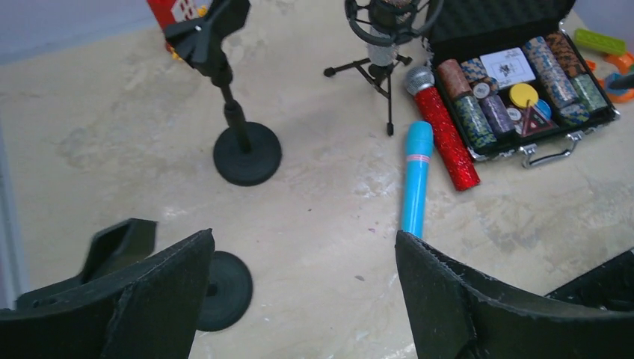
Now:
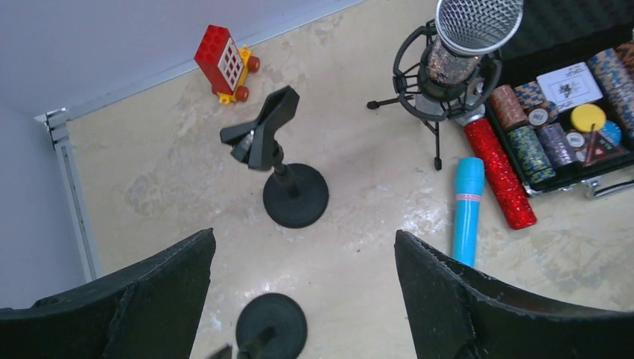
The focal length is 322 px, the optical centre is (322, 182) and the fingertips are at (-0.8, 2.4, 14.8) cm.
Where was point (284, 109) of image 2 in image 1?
[233, 8]
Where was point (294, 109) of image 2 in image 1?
[244, 12]
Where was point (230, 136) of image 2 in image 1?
[175, 31]
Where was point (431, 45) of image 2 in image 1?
out of view
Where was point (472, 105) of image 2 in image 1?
[417, 30]
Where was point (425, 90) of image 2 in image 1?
[375, 19]
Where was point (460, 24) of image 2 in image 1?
out of view
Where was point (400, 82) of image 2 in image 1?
[351, 6]
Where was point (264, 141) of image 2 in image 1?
[210, 41]
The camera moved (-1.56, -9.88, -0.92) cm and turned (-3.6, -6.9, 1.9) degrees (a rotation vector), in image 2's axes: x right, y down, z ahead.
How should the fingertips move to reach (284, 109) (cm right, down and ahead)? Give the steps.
Match in image 1: (233, 8)
Lens distortion: small
With the camera's turn undone = (233, 8) rotated by (3.6, 6.9, -1.9) degrees = (265, -11)
Parallax in y = -11 − 109 = -120 px
Pixels from centre = -11 − 182 = -193 px
Depth = (focal length × move down − pixels from centre × move ahead) ÷ parallax = (322 × (-9.88) − (-193) × (-0.92)) ÷ (-120) = (-3181.36 − 177.56) ÷ (-120) = -3358.92 ÷ (-120) = 28.0 cm
Right of the camera = (x − centre x) × depth ÷ focal length = (284 − 322) × 28.0 ÷ 322 = -3.3 cm
Down from the camera = (y − centre y) × depth ÷ focal length = (109 − 182) × 28.0 ÷ 322 = -6.3 cm
Offset = (right, down, depth) − fingertips = (-3.3, -6.3, 28.0) − (-0.8, 2.4, 14.8) = (-2.5, -8.7, 13.2) cm
Would the fingertips close on that exact spot? no
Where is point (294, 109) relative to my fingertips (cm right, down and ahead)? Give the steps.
Match in image 1: (244, 12)
Lens distortion: small
With the camera's turn undone = (244, 12) rotated by (3.6, 6.9, -1.9) degrees = (276, -8)
Parallax in y = -8 − 109 = -117 px
Pixels from centre = -8 − 182 = -190 px
Depth = (focal length × move down − pixels from centre × move ahead) ÷ parallax = (322 × (-9.88) − (-190) × (-0.92)) ÷ (-117) = (-3181.36 − 174.8) ÷ (-117) = -3356.16 ÷ (-117) = 28.7 cm
Right of the camera = (x − centre x) × depth ÷ focal length = (294 − 322) × 28.7 ÷ 322 = -2.5 cm
Down from the camera = (y − centre y) × depth ÷ focal length = (109 − 182) × 28.7 ÷ 322 = -6.5 cm
Offset = (right, down, depth) − fingertips = (-2.5, -6.5, 28.7) − (-0.8, 2.4, 14.8) = (-1.7, -8.9, 13.9) cm
Would the fingertips close on that exact spot? no
